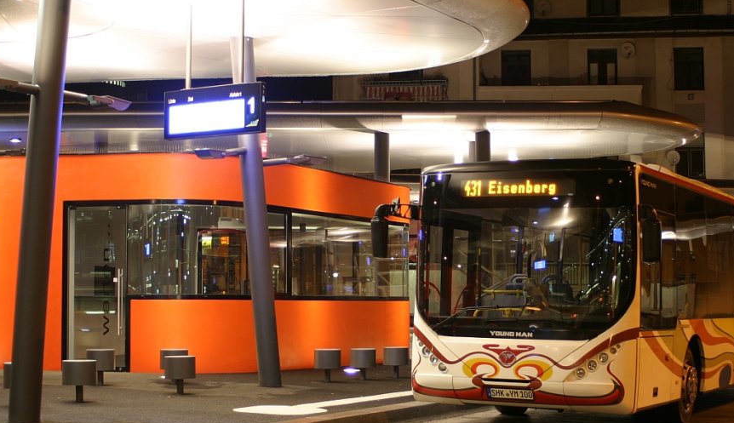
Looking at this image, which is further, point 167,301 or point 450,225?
point 167,301

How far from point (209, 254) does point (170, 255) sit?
2.06 ft

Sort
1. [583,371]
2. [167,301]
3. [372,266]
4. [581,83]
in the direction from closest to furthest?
[583,371]
[167,301]
[372,266]
[581,83]

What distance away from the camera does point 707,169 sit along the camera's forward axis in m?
46.5

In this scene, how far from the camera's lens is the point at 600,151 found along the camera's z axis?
91.0ft

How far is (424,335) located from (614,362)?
2.13m

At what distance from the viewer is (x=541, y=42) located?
47910mm

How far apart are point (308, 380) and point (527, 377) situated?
6.58 m

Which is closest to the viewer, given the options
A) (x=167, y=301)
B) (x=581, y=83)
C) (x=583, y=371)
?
(x=583, y=371)

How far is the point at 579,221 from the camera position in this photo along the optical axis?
38.6 feet

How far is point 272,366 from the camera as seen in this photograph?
15994 millimetres

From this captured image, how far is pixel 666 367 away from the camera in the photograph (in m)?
12.5

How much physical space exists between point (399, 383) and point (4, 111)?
475 inches

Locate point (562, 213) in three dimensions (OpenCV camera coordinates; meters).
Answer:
(2.09, 0.02, 11.83)

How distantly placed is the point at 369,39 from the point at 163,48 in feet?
11.3

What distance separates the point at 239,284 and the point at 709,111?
32.8 metres

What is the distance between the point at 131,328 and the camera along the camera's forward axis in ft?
60.4

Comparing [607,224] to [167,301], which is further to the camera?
[167,301]

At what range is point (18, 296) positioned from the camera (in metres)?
11.4

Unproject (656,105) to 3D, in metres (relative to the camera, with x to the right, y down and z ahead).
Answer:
(12.26, -4.48, 46.77)

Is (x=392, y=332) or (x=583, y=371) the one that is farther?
(x=392, y=332)

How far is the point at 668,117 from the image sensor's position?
2474 centimetres

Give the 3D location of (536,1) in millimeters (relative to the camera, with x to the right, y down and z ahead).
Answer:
(7614, -9475, 49817)
